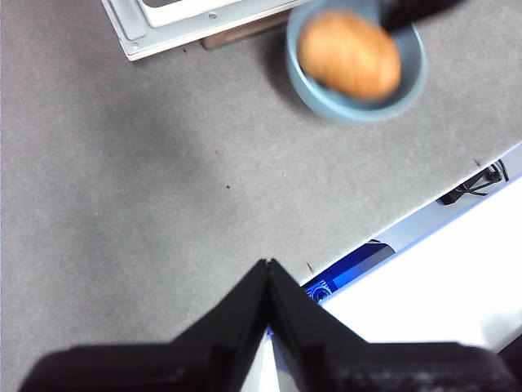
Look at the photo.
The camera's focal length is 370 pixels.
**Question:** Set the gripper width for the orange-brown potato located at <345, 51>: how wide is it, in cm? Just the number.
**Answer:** 6.5

